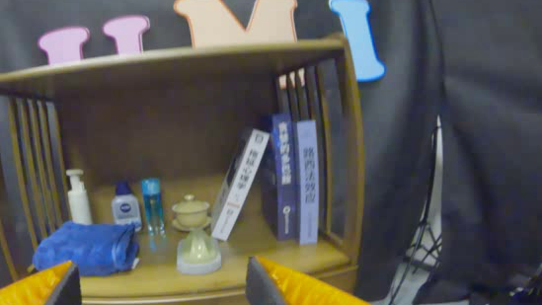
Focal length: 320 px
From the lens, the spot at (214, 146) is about 76.6 cm away.
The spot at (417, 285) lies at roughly 130.6 cm from the camera.
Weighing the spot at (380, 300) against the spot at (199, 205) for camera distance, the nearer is the spot at (199, 205).
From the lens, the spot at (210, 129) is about 75.9 cm away.
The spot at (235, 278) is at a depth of 47.6 cm.
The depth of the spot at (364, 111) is 95.9 cm.
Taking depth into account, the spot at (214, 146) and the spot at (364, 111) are 48.5 cm apart.
